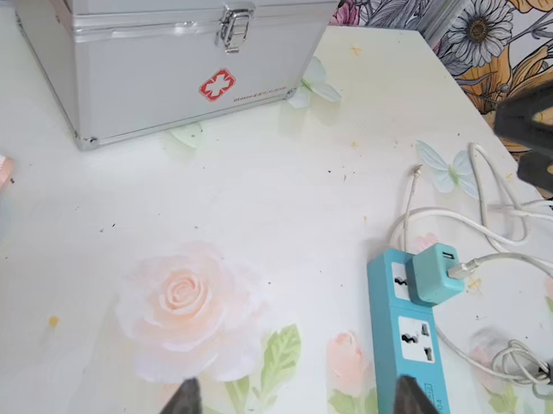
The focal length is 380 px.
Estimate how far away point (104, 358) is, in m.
0.262
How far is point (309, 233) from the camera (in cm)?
38.6
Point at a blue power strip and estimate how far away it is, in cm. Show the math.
Position in the image: (404, 328)
Edge pixels: (374, 352), (439, 347)
Span in the image = √((439 − 374)² + (352 − 347)²) = 65 px
Actual span ≈ 5.8 cm
Distance = focal length × actual span / span in the image = 380 × 5.8 / 65 = 33.9 cm
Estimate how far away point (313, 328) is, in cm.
33.5
